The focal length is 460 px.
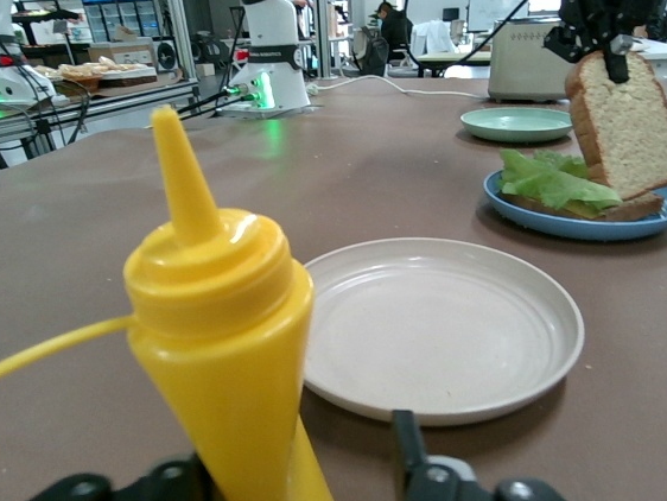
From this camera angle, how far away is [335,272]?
36.5 cm

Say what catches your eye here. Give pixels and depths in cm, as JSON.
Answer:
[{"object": "bottle", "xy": [223, 336], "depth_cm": 8.2}]

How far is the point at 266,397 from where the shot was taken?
9.0 centimetres

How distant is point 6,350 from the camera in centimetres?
32.2

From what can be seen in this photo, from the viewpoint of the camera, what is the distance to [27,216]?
56.0cm

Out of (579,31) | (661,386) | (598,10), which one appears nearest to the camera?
(661,386)

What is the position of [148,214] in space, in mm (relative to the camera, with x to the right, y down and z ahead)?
(-216, -42, 547)

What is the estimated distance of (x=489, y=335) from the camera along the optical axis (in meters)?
0.30

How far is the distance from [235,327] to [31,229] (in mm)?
546

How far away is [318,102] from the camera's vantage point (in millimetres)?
1226

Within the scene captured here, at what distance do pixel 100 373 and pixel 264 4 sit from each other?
0.96 meters

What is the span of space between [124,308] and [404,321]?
0.715ft

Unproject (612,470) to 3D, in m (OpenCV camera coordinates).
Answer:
(0.132, 0.104, 0.207)

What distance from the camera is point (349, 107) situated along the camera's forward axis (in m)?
1.13

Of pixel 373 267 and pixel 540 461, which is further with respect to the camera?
pixel 373 267

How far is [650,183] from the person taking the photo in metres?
0.43

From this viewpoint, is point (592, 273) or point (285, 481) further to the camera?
point (592, 273)

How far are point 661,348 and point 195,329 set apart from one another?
31.3cm
